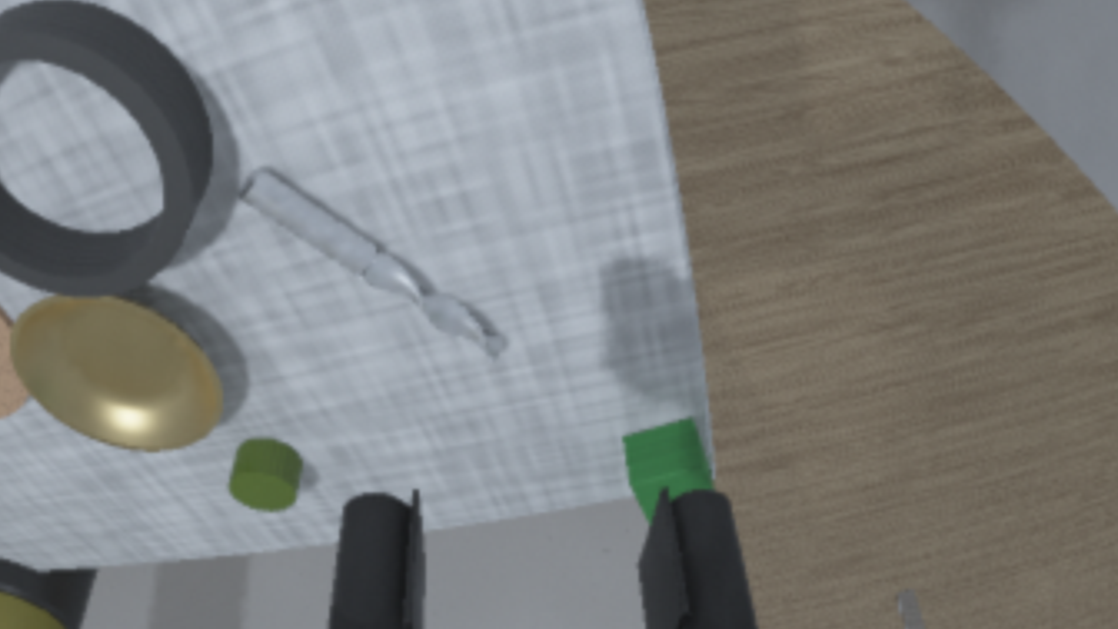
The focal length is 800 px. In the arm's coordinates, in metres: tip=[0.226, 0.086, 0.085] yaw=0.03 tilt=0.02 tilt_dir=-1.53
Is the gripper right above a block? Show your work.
Block: pixel (667, 464)
Spot straight below the gripper: (510, 128)
Gap right in the image ≈ 0.064 m
Gap up in the image ≈ -0.133 m
Image right, in the arm's axes = (cos(yaw), sin(yaw)) = (cos(0.03), sin(0.03)) = (1.000, 0.030)
Image up, in the arm's axes = (-sin(yaw), cos(yaw)) = (-0.030, 1.000)
Move = gap right × image right + gap up × image up = 0.064 × (1.000, 0.030) + (-0.133) × (-0.030, 1.000) = (0.068, -0.131) m
New position = tip + move = (0.226, 0.086) + (0.068, -0.131) = (0.294, -0.045) m
Length of the move = √(0.068² + (-0.131)²) = 0.148 m
Lined up (within 0.02 m)? 0.148 ≥ 0.02, so no
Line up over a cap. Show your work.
Cap: pixel (267, 474)
Spot straight below the gripper: (510, 128)
Gap right in the image ≈ -0.093 m
Gap up in the image ≈ -0.143 m
Image right, in the arm's axes = (cos(yaw), sin(yaw)) = (cos(0.03), sin(0.03)) = (1.000, 0.030)
Image up, in the arm's axes = (-sin(yaw), cos(yaw)) = (-0.030, 1.000)
Move = gap right × image right + gap up × image up = -0.093 × (1.000, 0.030) + (-0.143) × (-0.030, 1.000) = (-0.089, -0.146) m
New position = tip + move = (0.226, 0.086) + (-0.089, -0.146) = (0.137, -0.060) m
Length of the move = √((-0.089)² + (-0.146)²) = 0.171 m
Lined up before moving (within 0.02 m)? 0.171 ≥ 0.02, so no
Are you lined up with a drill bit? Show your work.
Drill bit: pixel (361, 257)
Spot straight below the gripper: (510, 128)
Gap right in the image ≈ -0.045 m
Gap up in the image ≈ -0.040 m
Image right, in the arm's axes = (cos(yaw), sin(yaw)) = (cos(0.03), sin(0.03)) = (1.000, 0.030)
Image up, in the arm's axes = (-sin(yaw), cos(yaw)) = (-0.030, 1.000)
Move = gap right × image right + gap up × image up = -0.045 × (1.000, 0.030) + (-0.040) × (-0.030, 1.000) = (-0.044, -0.041) m
New position = tip + move = (0.226, 0.086) + (-0.044, -0.041) = (0.182, 0.045) m
Length of the move = √((-0.044)² + (-0.041)²) = 0.060 m
Lined up (within 0.02 m)? 0.060 ≥ 0.02, so no
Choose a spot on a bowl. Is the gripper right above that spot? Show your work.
Bowl: pixel (118, 371)
Spot straight below the gripper: (510, 128)
Gap right in the image ≈ -0.149 m
Gap up in the image ≈ -0.099 m
Image right, in the arm's axes = (cos(yaw), sin(yaw)) = (cos(0.03), sin(0.03)) = (1.000, 0.030)
Image up, in the arm's axes = (-sin(yaw), cos(yaw)) = (-0.030, 1.000)
Move = gap right × image right + gap up × image up = -0.149 × (1.000, 0.030) + (-0.099) × (-0.030, 1.000) = (-0.146, -0.103) m
New position = tip + move = (0.226, 0.086) + (-0.146, -0.103) = (0.080, -0.017) m
Length of the move = √((-0.146)² + (-0.103)²) = 0.179 m
Lined up (within 0.02 m)? 0.179 ≥ 0.02, so no
